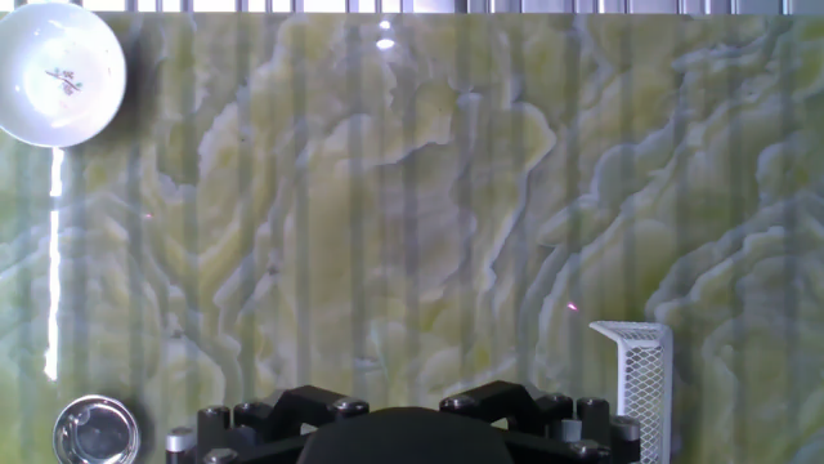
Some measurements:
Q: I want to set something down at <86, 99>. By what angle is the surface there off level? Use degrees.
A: 3
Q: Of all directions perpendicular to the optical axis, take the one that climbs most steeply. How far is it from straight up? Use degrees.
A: 89
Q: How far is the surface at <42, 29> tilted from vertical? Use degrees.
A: 68
